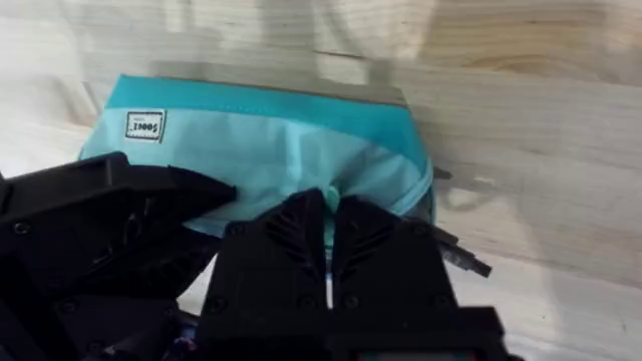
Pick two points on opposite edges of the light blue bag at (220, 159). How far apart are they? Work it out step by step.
Actual span ≈ 20.6 cm
Edges: (85, 144), (430, 183)
Apparent span = √((430 - 85)² + (183 - 144)²) = 347 px
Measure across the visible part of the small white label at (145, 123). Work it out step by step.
Actual span ≈ 1.6 cm
Edges: (144, 139), (146, 112)
Apparent span = √((146 - 144)² + (139 - 112)²) = 27 px
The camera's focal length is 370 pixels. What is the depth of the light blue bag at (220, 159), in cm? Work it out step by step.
Depth = focal length × actual span / apparent span = 370 × 20.6 / 347 = 22.0 cm
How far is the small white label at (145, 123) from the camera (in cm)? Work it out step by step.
Depth = focal length × actual span / apparent span = 370 × 1.6 / 27 = 21.9 cm
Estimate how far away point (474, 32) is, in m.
0.183
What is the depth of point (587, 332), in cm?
28.5
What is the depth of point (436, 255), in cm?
13.3
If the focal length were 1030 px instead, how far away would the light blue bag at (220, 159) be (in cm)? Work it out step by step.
Depth = focal length × actual span / apparent span = 1030 × 20.6 / 347 = 61.1 cm
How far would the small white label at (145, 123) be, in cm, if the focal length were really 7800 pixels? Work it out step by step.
Depth = focal length × actual span / apparent span = 7800 × 1.6 / 27 = 462.2 cm
